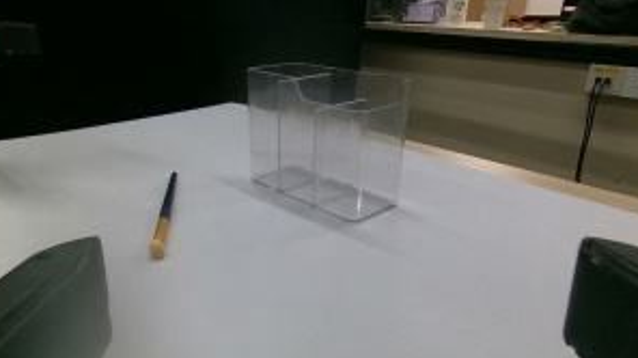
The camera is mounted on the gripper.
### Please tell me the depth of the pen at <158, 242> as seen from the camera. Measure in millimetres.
305 mm

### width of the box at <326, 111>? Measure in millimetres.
131 mm

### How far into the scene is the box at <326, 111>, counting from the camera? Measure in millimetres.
335 mm

